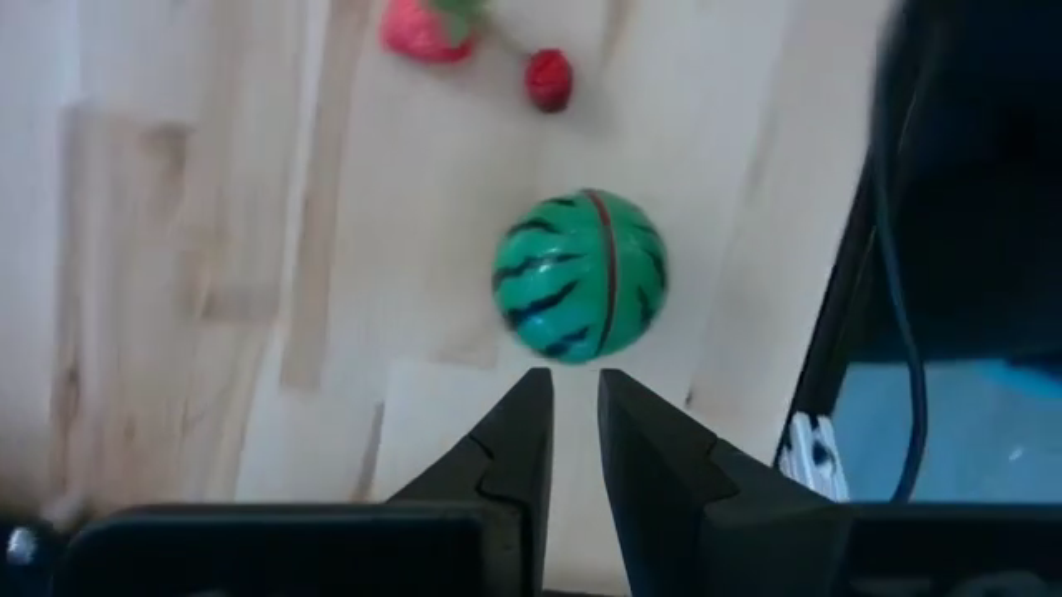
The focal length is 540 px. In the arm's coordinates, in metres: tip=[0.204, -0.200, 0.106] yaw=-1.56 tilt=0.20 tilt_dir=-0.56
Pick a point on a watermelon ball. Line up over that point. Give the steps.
Watermelon ball: at (579, 276)
Spot straight below the gripper: (546, 329)
Offset right in the picture ≈ 0.010 m
Offset up in the picture ≈ 0.018 m
Picture right, in the arm's axes = (cos(yaw), sin(yaw)) = (cos(-1.56), sin(-1.56)) = (0.011, -1.000)
Picture up, in the arm's axes = (-sin(yaw), cos(yaw)) = (1.000, 0.011)
Move = offset right × picture right + offset up × picture up = 0.010 × (0.011, -1.000) + 0.018 × (1.000, 0.011) = (0.018, -0.010) m
Target = tip + move = (0.204, -0.200) + (0.018, -0.010) = (0.222, -0.210) m
Length of the move = √(0.018² + (-0.010)²) = 0.021 m
Already lined up (within 0.02 m)? 0.021 ≥ 0.02, so no
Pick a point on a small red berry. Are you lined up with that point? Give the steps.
Small red berry: at (548, 75)
Spot straight below the gripper: (546, 329)
Offset right in the picture ≈ 0.005 m
Offset up in the picture ≈ 0.084 m
Picture right, in the arm's axes = (cos(yaw), sin(yaw)) = (cos(-1.56), sin(-1.56)) = (0.011, -1.000)
Picture up, in the arm's axes = (-sin(yaw), cos(yaw)) = (1.000, 0.011)
Move = offset right × picture right + offset up × picture up = 0.005 × (0.011, -1.000) + 0.084 × (1.000, 0.011) = (0.084, -0.004) m
Target = tip + move = (0.204, -0.200) + (0.084, -0.004) = (0.288, -0.204) m
Length of the move = √(0.084² + (-0.004)²) = 0.084 m
Lined up (within 0.02 m)? 0.084 ≥ 0.02, so no
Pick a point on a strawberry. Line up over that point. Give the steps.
Strawberry: at (428, 27)
Spot straight below the gripper: (546, 329)
Offset right in the picture ≈ -0.035 m
Offset up in the picture ≈ 0.096 m
Picture right, in the arm's axes = (cos(yaw), sin(yaw)) = (cos(-1.56), sin(-1.56)) = (0.011, -1.000)
Picture up, in the arm's axes = (-sin(yaw), cos(yaw)) = (1.000, 0.011)
Move = offset right × picture right + offset up × picture up = -0.035 × (0.011, -1.000) + 0.096 × (1.000, 0.011) = (0.096, 0.036) m
Target = tip + move = (0.204, -0.200) + (0.096, 0.036) = (0.300, -0.164) m
Length of the move = √(0.096² + 0.036²) = 0.103 m
Already lined up (within 0.02 m)? 0.103 ≥ 0.02, so no
